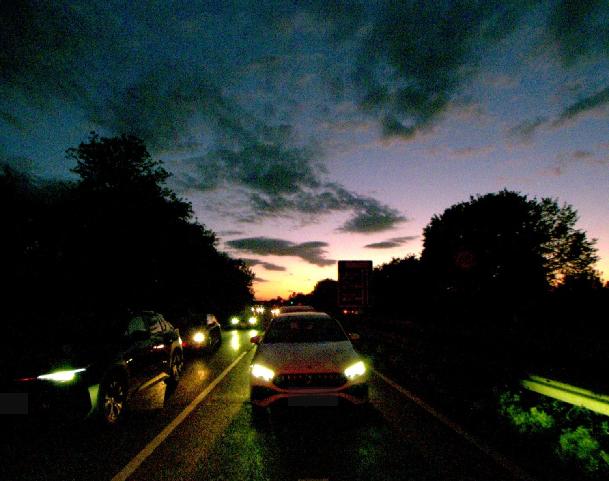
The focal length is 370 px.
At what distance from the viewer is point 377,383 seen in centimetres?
758

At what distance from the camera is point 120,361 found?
4.96 metres

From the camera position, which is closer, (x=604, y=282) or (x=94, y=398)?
(x=94, y=398)

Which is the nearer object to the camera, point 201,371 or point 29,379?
point 29,379

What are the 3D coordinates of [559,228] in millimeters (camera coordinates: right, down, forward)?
(18453, -704, 28817)

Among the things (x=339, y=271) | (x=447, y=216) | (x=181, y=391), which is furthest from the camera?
(x=447, y=216)

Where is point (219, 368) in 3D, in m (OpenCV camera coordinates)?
(-2.42, 3.55, 9.83)

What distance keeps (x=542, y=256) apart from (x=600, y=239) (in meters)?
4.33

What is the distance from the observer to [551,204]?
31843 mm

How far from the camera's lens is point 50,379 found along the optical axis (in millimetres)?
3973

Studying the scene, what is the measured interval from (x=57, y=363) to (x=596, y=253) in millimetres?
36677

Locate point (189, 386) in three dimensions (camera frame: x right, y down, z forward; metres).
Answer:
(-2.59, 3.18, 7.63)

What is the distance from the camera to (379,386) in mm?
7307

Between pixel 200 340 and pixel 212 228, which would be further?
pixel 212 228

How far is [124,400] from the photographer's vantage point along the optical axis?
488 cm

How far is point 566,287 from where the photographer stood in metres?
29.8

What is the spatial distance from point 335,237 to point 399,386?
64.3 ft

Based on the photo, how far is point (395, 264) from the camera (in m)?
60.3

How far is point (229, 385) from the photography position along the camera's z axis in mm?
7620

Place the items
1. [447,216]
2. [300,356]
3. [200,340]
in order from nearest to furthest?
[300,356], [200,340], [447,216]

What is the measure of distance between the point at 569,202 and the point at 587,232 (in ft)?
11.5

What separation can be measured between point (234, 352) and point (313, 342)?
7438mm

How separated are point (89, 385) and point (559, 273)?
34462 millimetres
